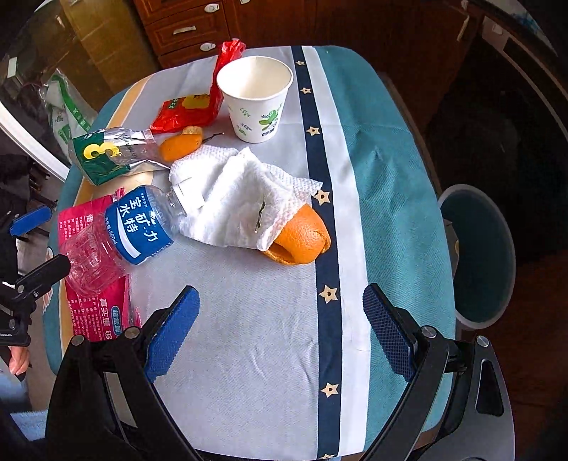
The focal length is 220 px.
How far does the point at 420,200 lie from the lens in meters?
0.203

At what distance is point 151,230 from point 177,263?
51mm

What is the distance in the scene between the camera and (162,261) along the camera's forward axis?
19.6cm

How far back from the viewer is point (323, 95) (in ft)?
0.862

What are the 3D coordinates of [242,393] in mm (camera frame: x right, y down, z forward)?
(-34, 145, 154)

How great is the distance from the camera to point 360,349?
0.162m

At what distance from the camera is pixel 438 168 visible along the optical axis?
0.656 m

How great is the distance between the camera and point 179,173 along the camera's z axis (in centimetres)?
21.1

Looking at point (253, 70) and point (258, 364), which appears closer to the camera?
point (258, 364)

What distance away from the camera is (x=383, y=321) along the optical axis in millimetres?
86

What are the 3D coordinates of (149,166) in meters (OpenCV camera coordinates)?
(-0.153, -0.073, 0.217)

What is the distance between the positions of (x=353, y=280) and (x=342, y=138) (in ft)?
0.523

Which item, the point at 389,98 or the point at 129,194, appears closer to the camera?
the point at 129,194

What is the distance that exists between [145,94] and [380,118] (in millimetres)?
416

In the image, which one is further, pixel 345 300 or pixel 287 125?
pixel 287 125

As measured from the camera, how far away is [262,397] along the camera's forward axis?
152 mm

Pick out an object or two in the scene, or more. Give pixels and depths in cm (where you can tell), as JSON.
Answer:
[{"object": "paper cup", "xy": [256, 99], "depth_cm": 15.8}, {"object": "paper towel", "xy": [234, 201], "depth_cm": 20.5}, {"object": "striped cloth", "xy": [249, 336], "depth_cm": 17.1}, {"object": "teal bin", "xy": [479, 255]}]

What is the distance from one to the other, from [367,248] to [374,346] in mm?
91
